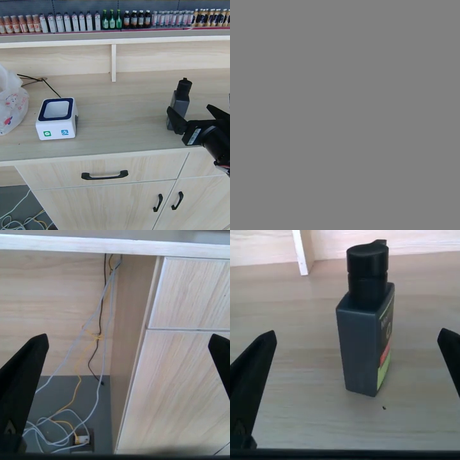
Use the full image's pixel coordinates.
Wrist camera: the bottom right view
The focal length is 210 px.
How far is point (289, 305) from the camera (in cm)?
36.9
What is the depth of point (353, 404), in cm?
21.2
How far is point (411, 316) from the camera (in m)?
0.31
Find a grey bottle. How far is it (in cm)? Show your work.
Position in the image: (363, 351)
Edge pixels: (359, 393), (368, 243)
Size in pixels = √((368 - 359)² + (393 - 243)²) = 150 px
Actual size ≈ 14.0 cm
Depth = focal length · actual size / size in pixels = 210 · 14.0 / 150 = 19.6 cm
